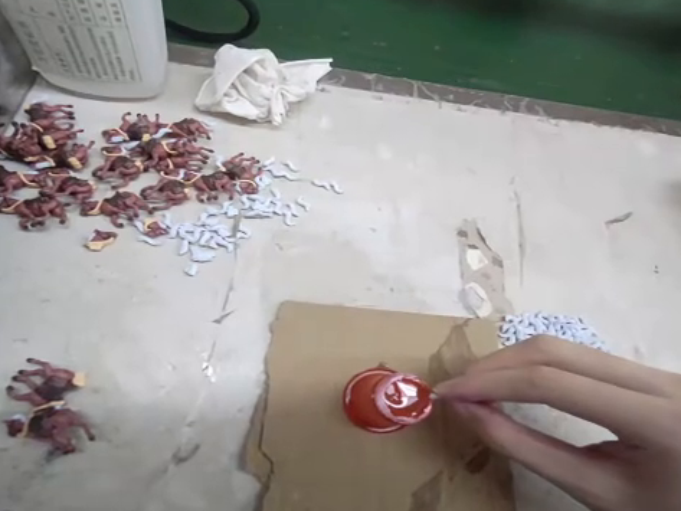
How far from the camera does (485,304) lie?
27.3 centimetres

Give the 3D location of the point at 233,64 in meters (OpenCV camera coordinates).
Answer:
(-0.064, -0.151, 0.265)

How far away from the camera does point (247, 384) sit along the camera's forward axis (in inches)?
8.52

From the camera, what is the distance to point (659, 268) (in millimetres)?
325

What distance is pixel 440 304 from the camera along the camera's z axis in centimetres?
26.5

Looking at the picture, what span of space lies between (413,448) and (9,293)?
21.7 cm

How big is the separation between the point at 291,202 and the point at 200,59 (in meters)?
0.152

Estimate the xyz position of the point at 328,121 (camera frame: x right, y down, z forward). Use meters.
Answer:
(-0.009, -0.123, 0.312)

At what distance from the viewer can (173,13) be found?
12.85 inches

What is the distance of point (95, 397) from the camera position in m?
0.197

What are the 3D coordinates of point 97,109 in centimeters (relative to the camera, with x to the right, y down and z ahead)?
(-14.7, -11.6, 26.5)

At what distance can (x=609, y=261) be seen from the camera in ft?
1.039

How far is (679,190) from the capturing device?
374 mm

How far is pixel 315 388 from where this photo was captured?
0.218 m

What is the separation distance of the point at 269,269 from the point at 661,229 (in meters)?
0.302

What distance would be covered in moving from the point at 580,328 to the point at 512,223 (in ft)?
0.323
